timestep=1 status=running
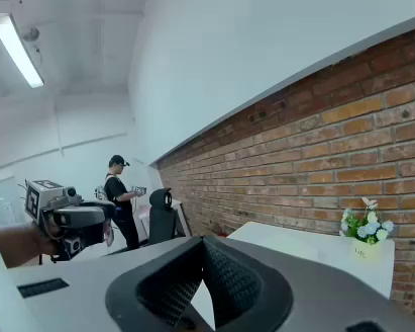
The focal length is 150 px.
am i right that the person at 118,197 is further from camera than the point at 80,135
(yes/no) No.
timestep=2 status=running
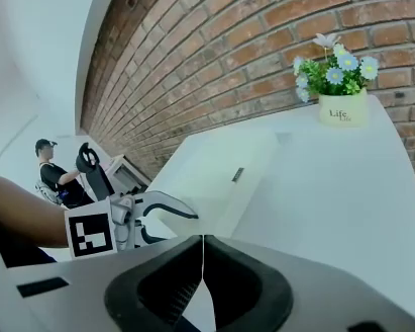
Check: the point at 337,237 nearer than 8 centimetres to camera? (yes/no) No.
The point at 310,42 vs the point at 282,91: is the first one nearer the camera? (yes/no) Yes.
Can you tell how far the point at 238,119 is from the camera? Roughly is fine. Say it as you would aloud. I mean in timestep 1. Eighty-eight centimetres.
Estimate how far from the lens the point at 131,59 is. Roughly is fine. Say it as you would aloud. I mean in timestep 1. One hundred ninety-six centimetres.
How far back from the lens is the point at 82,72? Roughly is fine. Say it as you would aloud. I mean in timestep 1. One hundred eighty-two centimetres.
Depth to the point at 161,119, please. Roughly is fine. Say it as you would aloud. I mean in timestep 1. One hundred fifty-two centimetres.
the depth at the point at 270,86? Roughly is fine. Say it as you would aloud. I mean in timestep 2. Forty-four centimetres.
